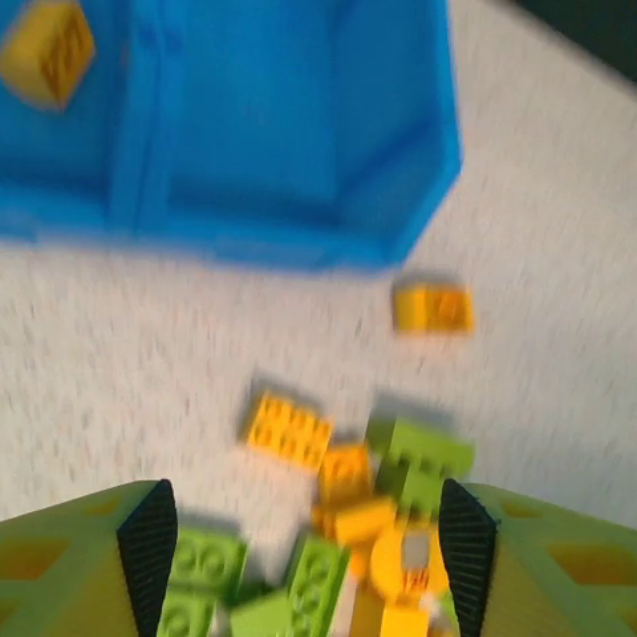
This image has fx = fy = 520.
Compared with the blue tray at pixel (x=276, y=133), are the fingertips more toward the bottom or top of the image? The fingertips are nearer the bottom of the image than the blue tray at pixel (x=276, y=133).
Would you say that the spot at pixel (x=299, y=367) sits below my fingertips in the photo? No.
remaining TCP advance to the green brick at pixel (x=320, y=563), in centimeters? 13.4 centimeters or so.
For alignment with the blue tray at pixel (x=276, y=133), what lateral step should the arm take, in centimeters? Roughly 2.3 centimeters to the left for the blue tray at pixel (x=276, y=133).
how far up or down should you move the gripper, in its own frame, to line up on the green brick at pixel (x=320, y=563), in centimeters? The TCP, moving up or down in gripper coordinates to center on the green brick at pixel (x=320, y=563), needs to go 19.0 centimeters down.
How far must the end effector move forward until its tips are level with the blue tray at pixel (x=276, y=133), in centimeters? 29.8 centimeters along the approach axis.
